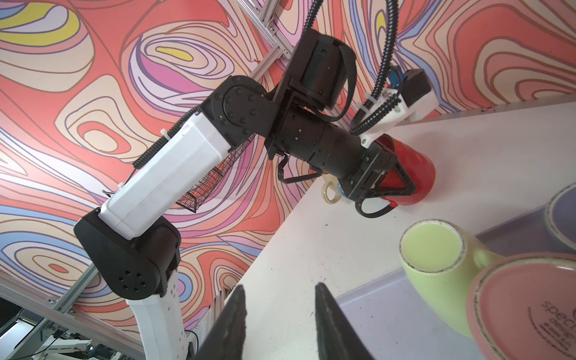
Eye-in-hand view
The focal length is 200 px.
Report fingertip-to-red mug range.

Looks like 28.3 cm.

